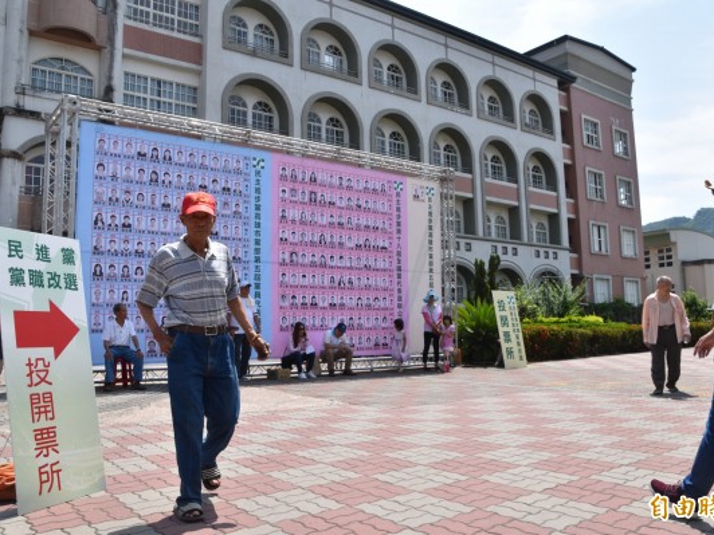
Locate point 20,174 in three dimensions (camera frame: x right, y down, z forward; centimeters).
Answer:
(-1102, -304, 1986)

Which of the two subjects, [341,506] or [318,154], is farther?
[318,154]

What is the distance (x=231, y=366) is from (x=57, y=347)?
120cm

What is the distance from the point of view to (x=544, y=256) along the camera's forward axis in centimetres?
3231

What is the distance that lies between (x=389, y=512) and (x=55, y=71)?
21.6 meters

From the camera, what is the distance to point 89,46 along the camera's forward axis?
20.7 m

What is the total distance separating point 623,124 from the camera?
38.2 m

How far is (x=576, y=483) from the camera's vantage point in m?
3.89

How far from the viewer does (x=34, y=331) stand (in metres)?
3.81

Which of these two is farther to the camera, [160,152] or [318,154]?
[318,154]

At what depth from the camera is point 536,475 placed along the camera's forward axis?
4114mm

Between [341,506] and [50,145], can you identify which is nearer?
[341,506]

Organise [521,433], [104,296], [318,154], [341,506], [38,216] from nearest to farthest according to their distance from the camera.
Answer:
[341,506], [521,433], [104,296], [318,154], [38,216]

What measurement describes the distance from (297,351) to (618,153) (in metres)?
32.7

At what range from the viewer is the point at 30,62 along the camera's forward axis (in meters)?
20.2

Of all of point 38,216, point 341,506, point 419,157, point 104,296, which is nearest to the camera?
point 341,506

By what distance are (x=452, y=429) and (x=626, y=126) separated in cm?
3795

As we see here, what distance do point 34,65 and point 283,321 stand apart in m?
15.0

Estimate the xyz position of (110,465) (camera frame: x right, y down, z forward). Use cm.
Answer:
(-186, 150, 456)

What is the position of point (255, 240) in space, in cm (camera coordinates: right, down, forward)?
(-190, -50, 1127)

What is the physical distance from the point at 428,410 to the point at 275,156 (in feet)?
21.1

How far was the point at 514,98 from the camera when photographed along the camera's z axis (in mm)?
32307

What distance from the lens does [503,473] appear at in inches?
164
